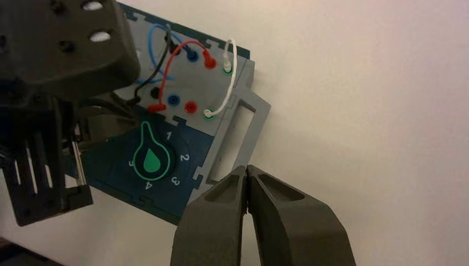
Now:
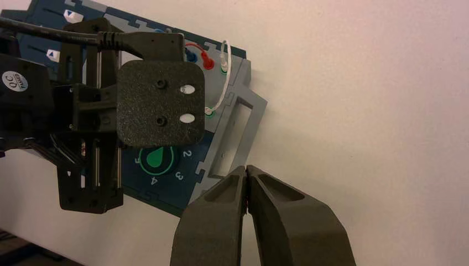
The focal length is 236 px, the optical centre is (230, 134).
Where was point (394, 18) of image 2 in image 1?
[402, 21]
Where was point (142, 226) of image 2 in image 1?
[135, 231]
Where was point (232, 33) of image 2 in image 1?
[236, 32]
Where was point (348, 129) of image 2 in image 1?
[352, 135]
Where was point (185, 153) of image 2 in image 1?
[182, 157]
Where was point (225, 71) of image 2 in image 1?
[228, 72]
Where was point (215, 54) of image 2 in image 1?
[218, 52]
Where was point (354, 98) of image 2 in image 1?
[359, 104]
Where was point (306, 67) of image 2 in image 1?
[311, 69]
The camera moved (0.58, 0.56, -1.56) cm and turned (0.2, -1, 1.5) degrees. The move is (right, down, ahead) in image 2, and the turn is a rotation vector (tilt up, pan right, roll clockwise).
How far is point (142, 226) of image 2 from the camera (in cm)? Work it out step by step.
In image 1: (135, 231)
Lens distortion: small
Without the rotation = (135, 231) rotated by (-0.2, 1, -1.5) degrees = (142, 234)
Shift in y = 234 − 226 = 8 px, too small to triangulate
Depth ≈ 37.2 cm
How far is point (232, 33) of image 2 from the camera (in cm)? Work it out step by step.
In image 1: (236, 32)
Lens distortion: small
Without the rotation = (236, 32) rotated by (-0.2, 1, -1.5) degrees = (237, 33)
Shift in x = 237 − 232 = 5 px, too small to triangulate
Depth ≈ 38.5 cm
